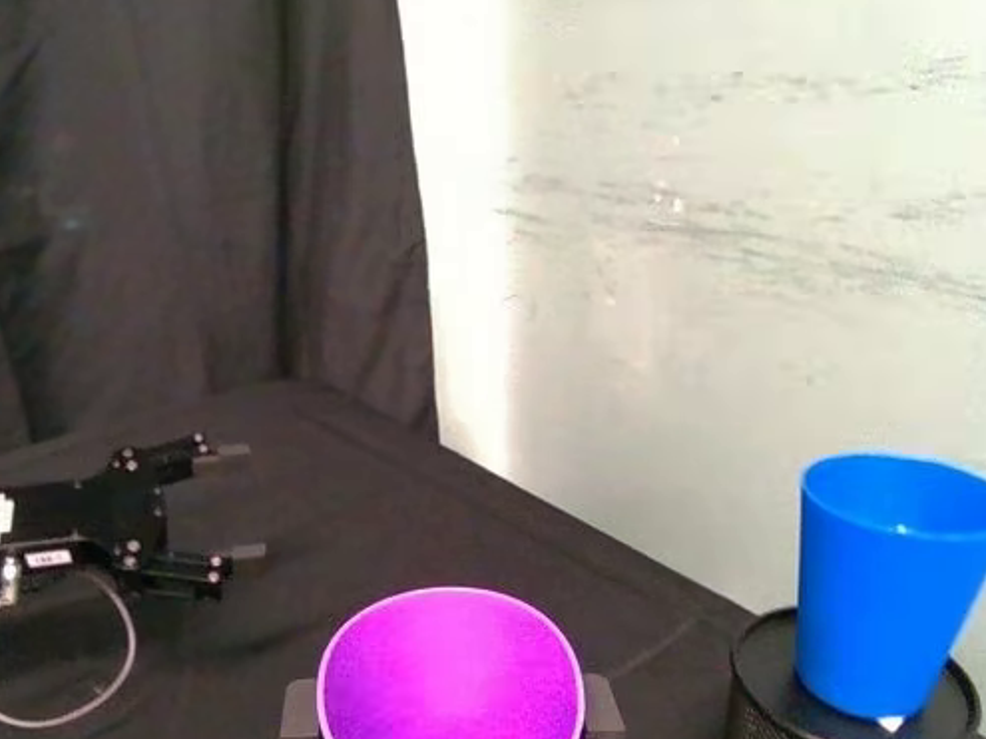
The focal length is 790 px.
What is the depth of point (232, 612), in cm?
52.6
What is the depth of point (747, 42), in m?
0.663
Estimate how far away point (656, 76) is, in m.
0.752
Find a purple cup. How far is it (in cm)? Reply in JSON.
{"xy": [453, 708], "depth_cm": 17.7}
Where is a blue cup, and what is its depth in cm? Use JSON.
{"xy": [903, 534], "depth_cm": 24.1}
